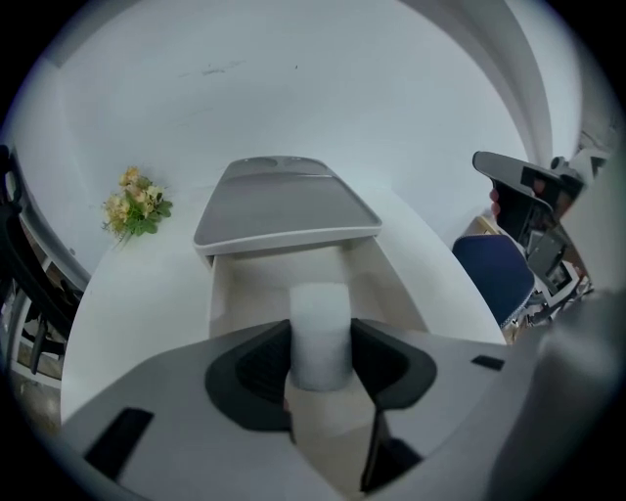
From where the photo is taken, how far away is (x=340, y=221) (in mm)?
153

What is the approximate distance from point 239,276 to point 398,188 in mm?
551

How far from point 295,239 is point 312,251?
9.1 cm

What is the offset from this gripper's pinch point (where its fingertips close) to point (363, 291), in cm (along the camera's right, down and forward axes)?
(5.7, 0.1, 8.0)

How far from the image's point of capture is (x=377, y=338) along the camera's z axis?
0.066 m

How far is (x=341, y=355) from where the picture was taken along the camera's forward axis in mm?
82

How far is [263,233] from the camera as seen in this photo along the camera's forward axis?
0.126 m

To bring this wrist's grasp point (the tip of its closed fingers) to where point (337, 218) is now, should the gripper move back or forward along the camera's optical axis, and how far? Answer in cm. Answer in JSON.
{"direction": "forward", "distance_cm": 4.6}

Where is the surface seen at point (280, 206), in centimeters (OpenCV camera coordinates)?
(-3.9, -4.8, 15.7)

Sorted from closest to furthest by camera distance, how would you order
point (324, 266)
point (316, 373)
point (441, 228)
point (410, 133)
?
point (316, 373) → point (324, 266) → point (410, 133) → point (441, 228)

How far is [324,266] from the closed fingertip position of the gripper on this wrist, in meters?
0.105

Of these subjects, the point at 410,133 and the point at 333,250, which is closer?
the point at 333,250

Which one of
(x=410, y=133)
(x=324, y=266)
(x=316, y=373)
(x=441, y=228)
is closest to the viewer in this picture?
(x=316, y=373)

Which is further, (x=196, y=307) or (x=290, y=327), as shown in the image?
(x=196, y=307)

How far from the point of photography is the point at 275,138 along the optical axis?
292mm

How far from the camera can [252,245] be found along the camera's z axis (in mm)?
123

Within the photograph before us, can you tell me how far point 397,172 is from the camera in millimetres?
414

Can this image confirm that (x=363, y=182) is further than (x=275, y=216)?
Yes

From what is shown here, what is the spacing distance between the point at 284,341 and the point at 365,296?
0.442ft

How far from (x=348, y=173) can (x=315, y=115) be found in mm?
181

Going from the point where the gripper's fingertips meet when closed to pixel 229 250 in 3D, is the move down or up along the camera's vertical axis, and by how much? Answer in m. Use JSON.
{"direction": "up", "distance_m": 0.054}

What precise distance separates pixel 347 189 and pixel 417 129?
0.376 metres

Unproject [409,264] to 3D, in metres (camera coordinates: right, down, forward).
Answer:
(0.169, 0.025, 0.238)

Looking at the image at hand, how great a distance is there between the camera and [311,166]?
0.261m

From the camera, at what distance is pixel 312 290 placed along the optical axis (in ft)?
0.307

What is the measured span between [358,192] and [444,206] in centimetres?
54.4

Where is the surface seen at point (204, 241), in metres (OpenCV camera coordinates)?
(-0.096, -0.008, 0.111)
